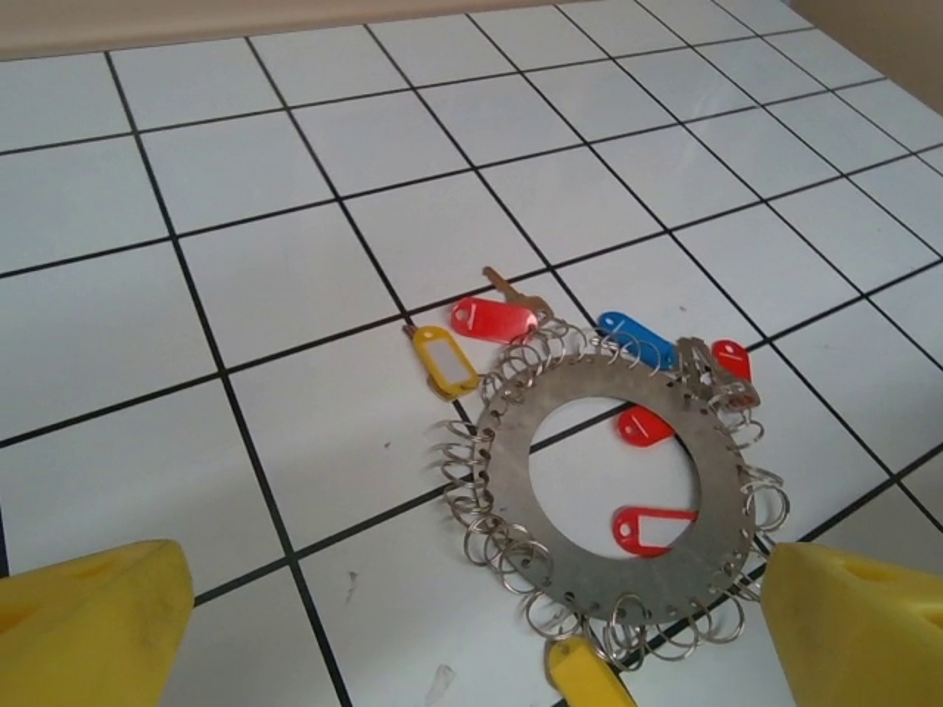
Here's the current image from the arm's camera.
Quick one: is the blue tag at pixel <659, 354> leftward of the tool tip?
Nope.
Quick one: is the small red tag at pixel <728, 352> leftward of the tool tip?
Nope.
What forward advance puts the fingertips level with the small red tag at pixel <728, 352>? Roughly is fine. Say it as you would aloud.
Two hundred forty-two millimetres.
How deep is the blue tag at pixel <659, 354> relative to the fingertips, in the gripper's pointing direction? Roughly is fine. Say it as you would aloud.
Two hundred twenty-nine millimetres.
